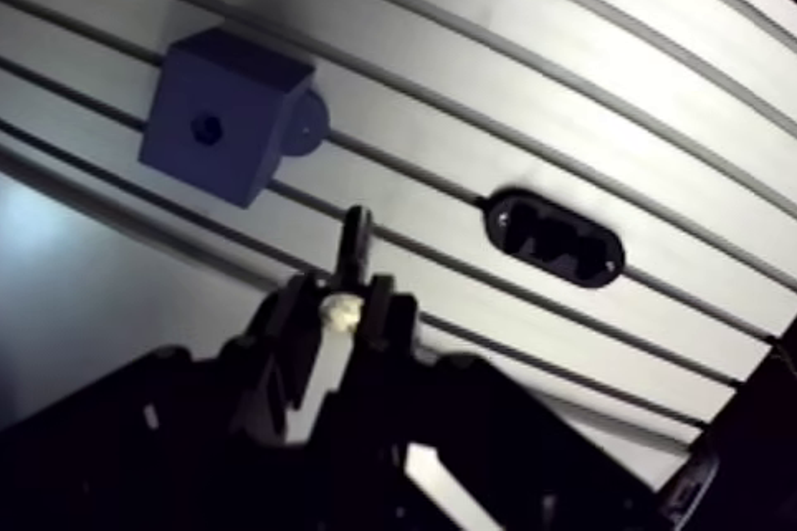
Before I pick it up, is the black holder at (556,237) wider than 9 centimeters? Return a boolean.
False
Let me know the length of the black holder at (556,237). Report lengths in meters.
That's around 0.107 meters.
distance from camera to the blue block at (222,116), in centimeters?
I'd say 33.4 centimeters.
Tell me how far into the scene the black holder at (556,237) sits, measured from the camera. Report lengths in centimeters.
About 41.9 centimeters.
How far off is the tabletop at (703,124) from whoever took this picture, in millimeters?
398 millimeters or so.
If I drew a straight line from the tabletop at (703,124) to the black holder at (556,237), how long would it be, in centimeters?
Somewhere around 12.6 centimeters.
